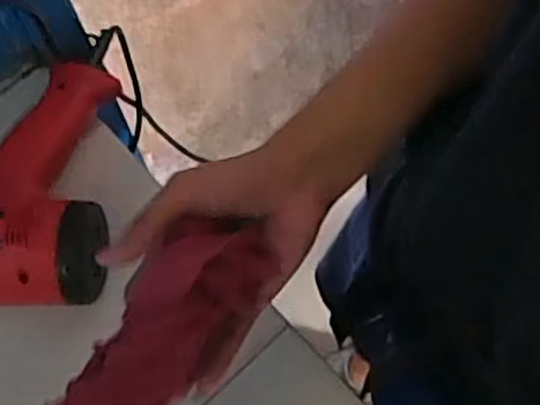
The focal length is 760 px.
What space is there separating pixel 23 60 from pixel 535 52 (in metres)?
0.434

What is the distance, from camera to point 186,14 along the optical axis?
165.3 cm

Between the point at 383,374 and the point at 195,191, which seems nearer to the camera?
the point at 195,191

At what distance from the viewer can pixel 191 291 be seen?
385mm

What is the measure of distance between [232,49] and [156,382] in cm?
133.0

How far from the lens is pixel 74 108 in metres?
0.569

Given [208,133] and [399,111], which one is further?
[208,133]

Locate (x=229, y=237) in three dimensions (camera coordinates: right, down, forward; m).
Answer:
(-0.021, 0.018, 0.406)

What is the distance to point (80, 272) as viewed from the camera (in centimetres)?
51.7

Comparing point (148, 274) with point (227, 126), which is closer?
point (148, 274)

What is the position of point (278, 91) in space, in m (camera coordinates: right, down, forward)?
(0.017, -0.231, 1.578)

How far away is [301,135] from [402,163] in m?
0.092

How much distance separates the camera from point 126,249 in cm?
40.6

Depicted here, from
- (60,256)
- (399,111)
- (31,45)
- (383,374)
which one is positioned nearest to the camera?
(399,111)

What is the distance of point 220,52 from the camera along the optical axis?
1634 mm

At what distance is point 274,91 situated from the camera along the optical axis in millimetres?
1579

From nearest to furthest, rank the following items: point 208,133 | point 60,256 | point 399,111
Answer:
point 399,111 → point 60,256 → point 208,133

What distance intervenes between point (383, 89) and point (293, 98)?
115.8 cm

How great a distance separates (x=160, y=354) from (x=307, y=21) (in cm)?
130.1

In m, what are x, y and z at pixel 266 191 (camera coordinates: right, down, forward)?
(-0.002, -0.007, 0.432)

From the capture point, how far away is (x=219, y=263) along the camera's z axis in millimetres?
392

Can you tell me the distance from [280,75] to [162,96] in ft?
0.820

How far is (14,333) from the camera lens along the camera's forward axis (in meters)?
0.516
